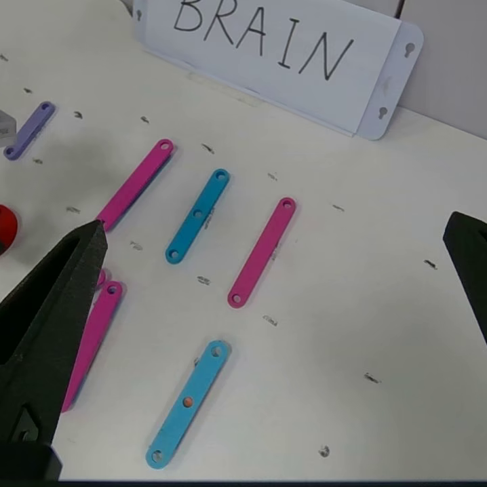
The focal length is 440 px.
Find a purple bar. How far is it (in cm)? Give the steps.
Location: (32, 128)
Opposite edges: (7, 159), (52, 103)
Apparent span = sqrt((52 - 7)^2 + (159 - 103)^2) = 72 px
Real span ≈ 8.7 cm
Distance from the camera = focal length * real span / apparent span = 440 * 8.7 / 72 = 53.2 cm
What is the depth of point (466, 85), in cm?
43.9
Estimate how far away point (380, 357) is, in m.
0.40
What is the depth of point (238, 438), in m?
0.38
